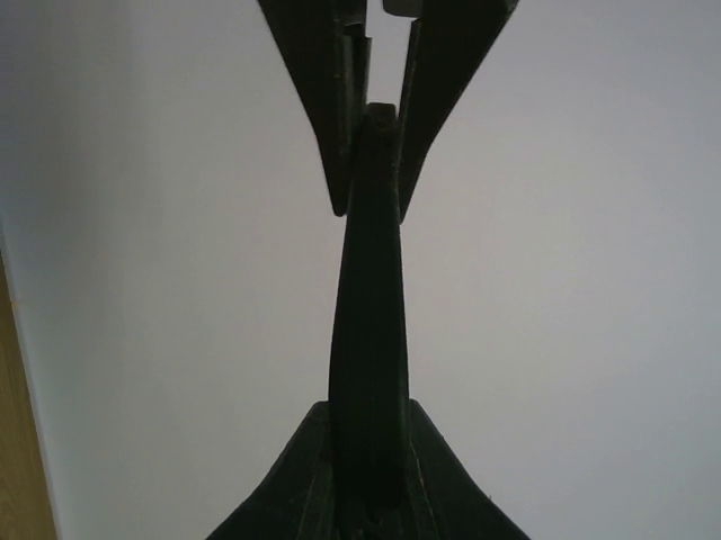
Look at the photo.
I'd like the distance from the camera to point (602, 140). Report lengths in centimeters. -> 51.7 cm.
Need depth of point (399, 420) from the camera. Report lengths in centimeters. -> 7.2 cm.
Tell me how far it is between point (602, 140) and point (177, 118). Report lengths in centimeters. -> 48.6 cm.
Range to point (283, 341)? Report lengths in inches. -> 20.4 in.
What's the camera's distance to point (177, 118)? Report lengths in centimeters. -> 47.6 cm.
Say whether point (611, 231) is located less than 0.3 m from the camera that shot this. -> No.
